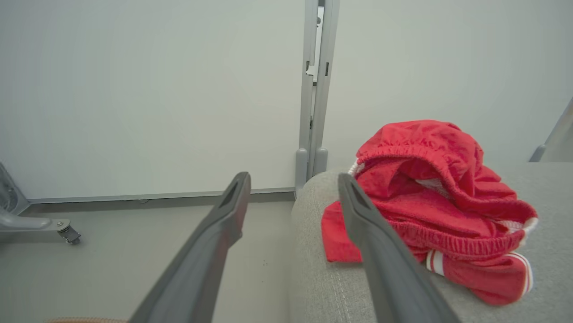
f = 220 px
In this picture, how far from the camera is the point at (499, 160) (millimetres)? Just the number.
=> 841
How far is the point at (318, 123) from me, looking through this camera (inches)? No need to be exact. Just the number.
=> 27
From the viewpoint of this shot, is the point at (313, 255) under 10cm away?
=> no
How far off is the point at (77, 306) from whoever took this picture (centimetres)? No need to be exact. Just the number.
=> 50
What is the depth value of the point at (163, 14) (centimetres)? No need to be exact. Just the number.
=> 50
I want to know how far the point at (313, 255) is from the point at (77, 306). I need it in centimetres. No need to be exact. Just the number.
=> 62
